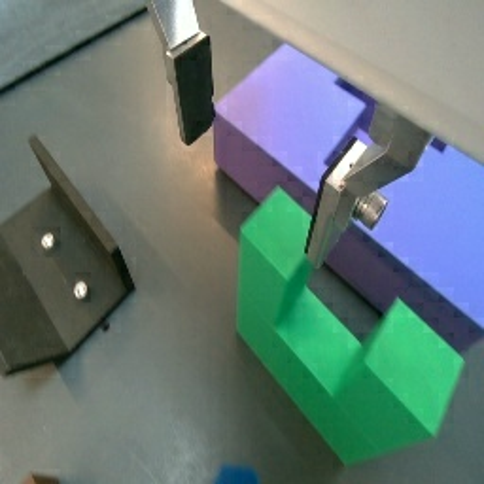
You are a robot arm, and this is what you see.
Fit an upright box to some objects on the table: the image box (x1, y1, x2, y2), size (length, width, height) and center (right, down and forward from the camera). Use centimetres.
green U-shaped block: [238, 189, 463, 465]; [9.9, 3.2, 9.9]; [4.2, 4.5, 17.3] cm

